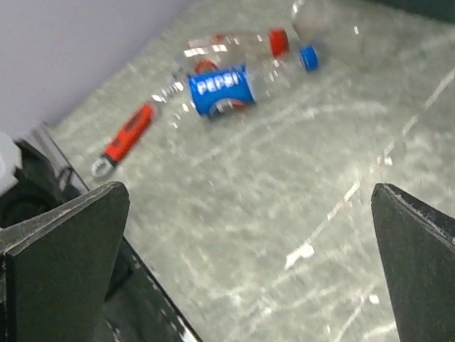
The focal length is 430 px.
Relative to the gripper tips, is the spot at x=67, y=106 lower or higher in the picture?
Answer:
Higher
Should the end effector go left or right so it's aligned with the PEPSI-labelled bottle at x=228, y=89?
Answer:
Left
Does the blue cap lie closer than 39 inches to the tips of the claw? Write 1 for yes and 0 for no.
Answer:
1
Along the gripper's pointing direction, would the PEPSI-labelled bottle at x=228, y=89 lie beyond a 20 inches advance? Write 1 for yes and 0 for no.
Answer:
0
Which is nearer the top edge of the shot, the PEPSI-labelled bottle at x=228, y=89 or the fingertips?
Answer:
The PEPSI-labelled bottle at x=228, y=89
